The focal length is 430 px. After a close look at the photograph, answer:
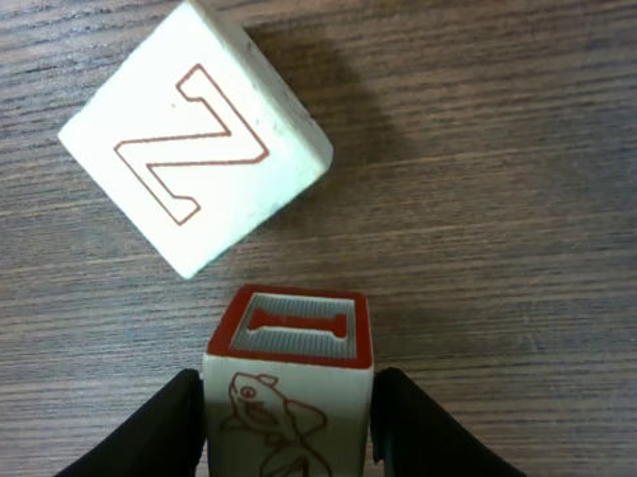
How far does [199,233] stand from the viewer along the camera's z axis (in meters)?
0.066

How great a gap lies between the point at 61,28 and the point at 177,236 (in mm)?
57

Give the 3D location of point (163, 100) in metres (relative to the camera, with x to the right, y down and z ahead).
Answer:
(-0.022, -0.020, 0.060)

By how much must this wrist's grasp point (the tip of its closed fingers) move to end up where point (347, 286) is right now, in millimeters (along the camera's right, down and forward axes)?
(13, -23, 4)

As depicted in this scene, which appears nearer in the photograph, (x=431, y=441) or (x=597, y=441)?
(x=431, y=441)

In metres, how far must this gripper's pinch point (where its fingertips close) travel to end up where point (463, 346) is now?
0.042

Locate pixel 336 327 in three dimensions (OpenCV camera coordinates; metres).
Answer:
(0.003, 0.017, 0.083)

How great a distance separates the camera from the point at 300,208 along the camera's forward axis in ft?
0.309

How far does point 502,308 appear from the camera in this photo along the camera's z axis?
9.9cm

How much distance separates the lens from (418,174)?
0.296ft

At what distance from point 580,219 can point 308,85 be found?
0.062 metres

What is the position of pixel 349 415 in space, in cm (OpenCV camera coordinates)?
(0.5, 3.1, 7.5)

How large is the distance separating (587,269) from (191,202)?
8.3 cm

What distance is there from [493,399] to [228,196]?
83 mm

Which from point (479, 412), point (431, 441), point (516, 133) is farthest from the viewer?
point (479, 412)

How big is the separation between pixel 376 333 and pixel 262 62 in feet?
0.212

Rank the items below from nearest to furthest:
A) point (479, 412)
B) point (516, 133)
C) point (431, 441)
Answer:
point (431, 441)
point (516, 133)
point (479, 412)

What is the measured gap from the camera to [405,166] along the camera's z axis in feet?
0.295

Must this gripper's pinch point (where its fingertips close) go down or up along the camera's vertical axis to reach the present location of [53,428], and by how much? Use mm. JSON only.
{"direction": "down", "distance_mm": 22}

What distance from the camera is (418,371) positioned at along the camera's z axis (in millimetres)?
105

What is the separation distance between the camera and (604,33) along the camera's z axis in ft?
0.264

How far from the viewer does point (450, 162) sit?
0.089 meters

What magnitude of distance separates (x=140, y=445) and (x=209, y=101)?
50 millimetres

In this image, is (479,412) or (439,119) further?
(479,412)

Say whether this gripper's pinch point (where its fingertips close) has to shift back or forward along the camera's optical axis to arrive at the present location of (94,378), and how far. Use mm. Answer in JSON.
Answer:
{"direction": "forward", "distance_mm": 18}

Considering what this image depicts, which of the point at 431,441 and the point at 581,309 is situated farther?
the point at 581,309

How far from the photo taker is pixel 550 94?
0.084 meters
